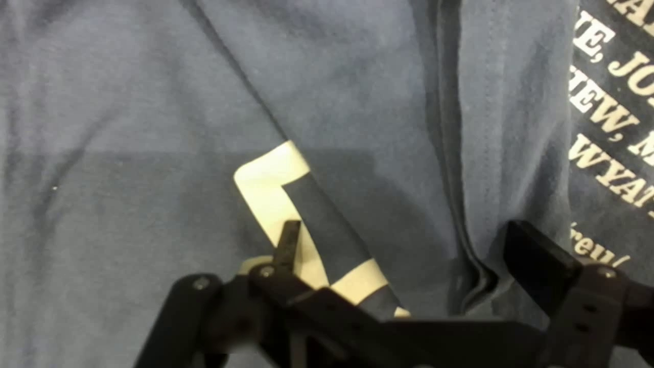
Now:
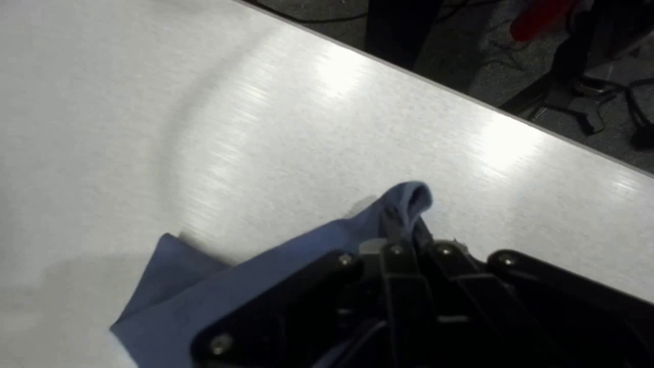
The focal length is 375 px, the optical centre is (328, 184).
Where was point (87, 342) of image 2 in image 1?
out of view
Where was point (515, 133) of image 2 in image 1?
out of view
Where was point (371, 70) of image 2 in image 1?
out of view
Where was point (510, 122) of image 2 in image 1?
out of view
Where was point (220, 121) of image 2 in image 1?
out of view
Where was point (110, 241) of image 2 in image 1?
out of view
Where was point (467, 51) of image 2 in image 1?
out of view
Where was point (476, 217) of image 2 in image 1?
out of view
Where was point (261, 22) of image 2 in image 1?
out of view
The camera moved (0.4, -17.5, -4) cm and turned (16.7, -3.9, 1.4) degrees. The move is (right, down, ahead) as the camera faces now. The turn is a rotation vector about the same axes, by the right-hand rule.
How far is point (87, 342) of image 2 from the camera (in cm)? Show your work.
Same point in image 1: out of view, so can't triangulate
Depth by eye ≈ 20.2 cm
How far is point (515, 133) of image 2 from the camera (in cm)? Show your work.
Same point in image 1: out of view, so can't triangulate
Depth by eye ≈ 18.7 cm
